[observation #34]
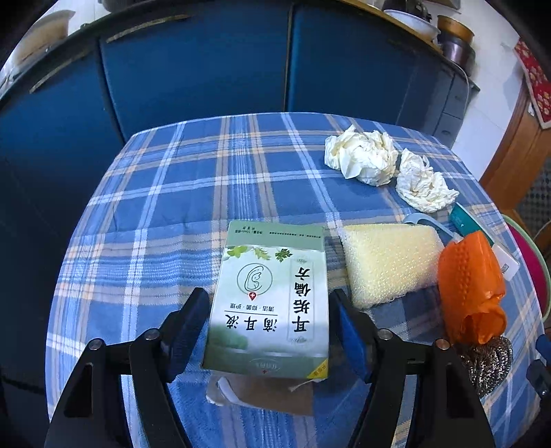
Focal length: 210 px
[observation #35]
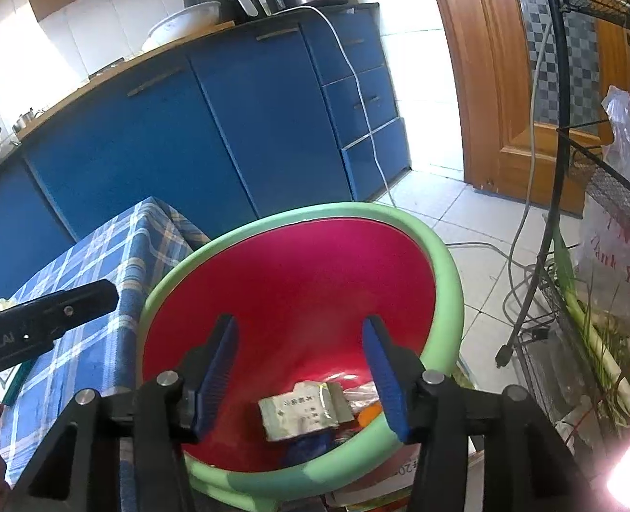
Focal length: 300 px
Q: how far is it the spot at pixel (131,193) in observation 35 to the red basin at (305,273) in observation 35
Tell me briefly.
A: About 22 inches.
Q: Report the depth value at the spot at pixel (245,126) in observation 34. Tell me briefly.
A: Around 10 inches.
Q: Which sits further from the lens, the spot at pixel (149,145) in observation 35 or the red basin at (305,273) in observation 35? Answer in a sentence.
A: The farther one is the spot at pixel (149,145) in observation 35.
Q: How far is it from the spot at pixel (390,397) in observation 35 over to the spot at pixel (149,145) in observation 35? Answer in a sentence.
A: It's about 29 inches.
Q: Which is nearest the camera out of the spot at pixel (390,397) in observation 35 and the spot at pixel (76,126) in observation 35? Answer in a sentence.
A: The spot at pixel (390,397) in observation 35 is nearer the lens.
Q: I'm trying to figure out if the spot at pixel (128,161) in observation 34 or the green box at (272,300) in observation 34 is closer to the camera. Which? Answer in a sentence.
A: The green box at (272,300) in observation 34 is closer.
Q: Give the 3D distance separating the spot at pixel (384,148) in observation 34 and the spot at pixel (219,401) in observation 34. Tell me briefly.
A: Around 9 inches, point to point.
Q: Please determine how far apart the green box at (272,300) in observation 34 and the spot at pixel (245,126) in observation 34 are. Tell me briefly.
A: Close to 9 inches.
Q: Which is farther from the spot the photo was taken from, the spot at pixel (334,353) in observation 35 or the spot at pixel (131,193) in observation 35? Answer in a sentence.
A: The spot at pixel (131,193) in observation 35 lies farther out.
